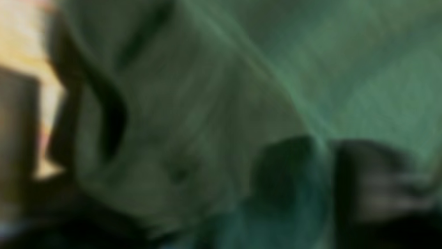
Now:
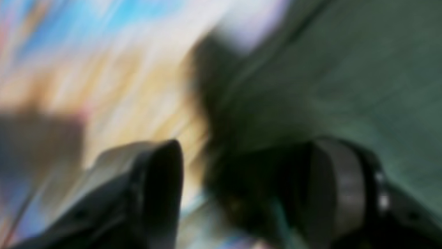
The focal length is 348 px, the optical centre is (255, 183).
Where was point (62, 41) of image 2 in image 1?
out of view
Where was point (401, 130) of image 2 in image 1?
out of view
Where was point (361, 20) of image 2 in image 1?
out of view
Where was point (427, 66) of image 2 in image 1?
out of view
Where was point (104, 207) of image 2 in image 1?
on the gripper
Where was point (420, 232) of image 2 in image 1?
on the gripper
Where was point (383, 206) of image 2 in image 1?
on the gripper
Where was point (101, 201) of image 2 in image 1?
on the gripper
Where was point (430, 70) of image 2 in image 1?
out of view
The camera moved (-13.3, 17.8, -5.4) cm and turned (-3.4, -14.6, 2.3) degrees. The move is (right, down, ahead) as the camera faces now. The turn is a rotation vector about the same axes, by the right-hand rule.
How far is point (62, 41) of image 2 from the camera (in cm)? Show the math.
Same point in image 1: out of view, so can't triangulate
Depth by eye ≈ 12.7 cm
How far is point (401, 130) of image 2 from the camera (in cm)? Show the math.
Same point in image 1: out of view, so can't triangulate
Depth by eye ≈ 16.0 cm
